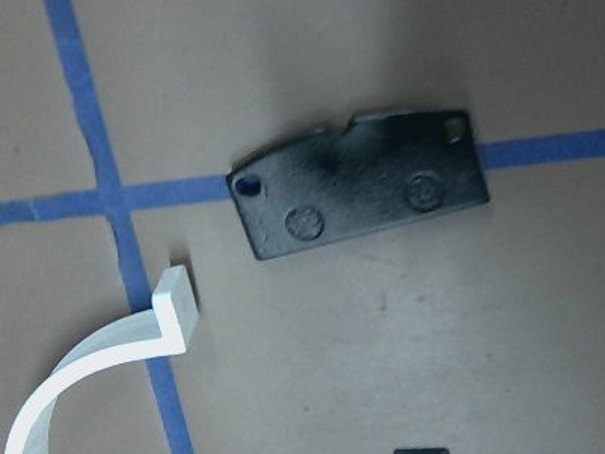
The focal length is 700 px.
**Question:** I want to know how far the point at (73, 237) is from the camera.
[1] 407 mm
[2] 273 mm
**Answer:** 2

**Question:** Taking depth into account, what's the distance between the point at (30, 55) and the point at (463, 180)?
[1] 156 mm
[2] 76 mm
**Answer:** 1

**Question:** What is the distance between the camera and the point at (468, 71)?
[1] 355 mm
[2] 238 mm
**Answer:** 2

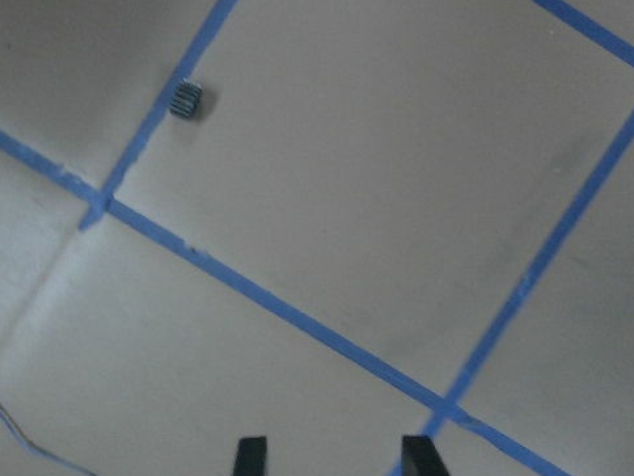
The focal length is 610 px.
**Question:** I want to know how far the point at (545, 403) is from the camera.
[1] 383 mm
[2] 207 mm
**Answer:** 1

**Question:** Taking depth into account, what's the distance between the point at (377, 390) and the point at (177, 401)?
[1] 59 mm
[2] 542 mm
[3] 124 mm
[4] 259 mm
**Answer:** 3

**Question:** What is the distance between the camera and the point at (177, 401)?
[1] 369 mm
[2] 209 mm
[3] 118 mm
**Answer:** 1

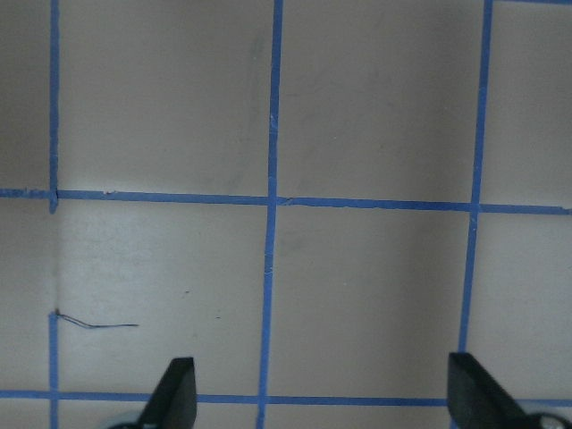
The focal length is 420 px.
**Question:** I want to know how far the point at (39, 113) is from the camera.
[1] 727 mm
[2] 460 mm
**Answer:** 2

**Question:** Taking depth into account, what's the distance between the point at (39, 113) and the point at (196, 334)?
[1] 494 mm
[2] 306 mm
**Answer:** 2

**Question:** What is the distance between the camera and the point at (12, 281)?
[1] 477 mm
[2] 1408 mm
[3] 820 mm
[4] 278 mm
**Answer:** 1

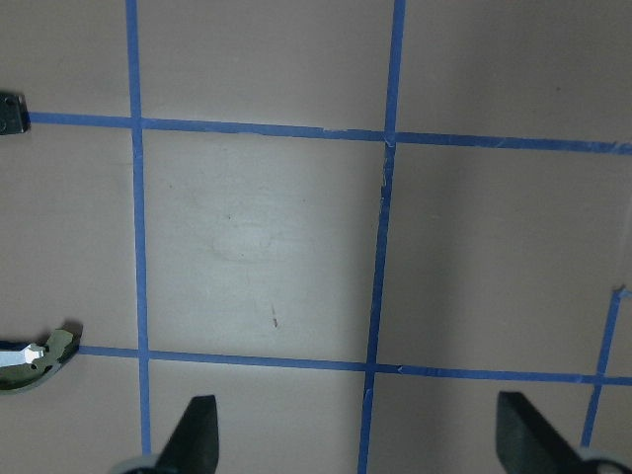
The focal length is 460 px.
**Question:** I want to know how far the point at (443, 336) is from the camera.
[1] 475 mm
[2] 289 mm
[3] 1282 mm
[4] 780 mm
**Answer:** 1

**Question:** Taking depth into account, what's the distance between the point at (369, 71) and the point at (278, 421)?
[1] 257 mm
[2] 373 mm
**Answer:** 2

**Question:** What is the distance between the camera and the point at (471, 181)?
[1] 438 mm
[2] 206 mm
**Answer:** 1

